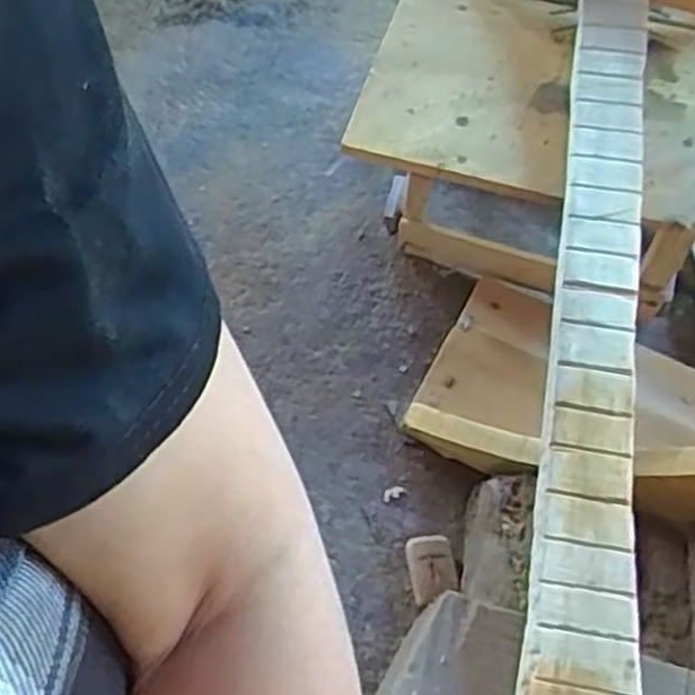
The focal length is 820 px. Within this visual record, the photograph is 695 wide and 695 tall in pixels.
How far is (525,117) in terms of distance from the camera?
0.553 m

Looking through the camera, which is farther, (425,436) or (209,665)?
(425,436)

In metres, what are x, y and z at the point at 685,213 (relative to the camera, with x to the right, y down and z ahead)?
(0.206, -0.083, 0.512)

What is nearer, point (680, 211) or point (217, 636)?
point (217, 636)

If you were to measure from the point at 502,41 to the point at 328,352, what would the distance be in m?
0.271

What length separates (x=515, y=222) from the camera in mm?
728

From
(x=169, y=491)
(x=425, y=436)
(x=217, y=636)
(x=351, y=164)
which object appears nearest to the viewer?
(x=169, y=491)

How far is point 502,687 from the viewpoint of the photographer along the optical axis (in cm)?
40.5

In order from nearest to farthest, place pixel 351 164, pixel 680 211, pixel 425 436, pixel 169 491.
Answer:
1. pixel 169 491
2. pixel 680 211
3. pixel 425 436
4. pixel 351 164

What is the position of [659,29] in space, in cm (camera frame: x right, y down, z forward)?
(22.6, -23.0, 59.3)

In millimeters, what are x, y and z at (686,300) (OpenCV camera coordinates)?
(279, -40, 697)

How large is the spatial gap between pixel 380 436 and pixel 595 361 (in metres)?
0.220

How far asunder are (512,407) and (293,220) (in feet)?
0.826

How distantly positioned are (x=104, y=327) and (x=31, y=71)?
0.050m

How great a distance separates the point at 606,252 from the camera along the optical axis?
477 millimetres

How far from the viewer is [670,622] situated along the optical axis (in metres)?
0.513

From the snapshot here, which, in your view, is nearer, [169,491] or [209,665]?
[169,491]

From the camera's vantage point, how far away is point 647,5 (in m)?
0.561

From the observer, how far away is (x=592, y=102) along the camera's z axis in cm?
52.5

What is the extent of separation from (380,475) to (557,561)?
0.737ft

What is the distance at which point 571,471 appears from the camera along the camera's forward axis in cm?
42.4

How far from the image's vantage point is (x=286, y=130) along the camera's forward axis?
76.9 cm

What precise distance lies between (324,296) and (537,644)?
35.9 cm
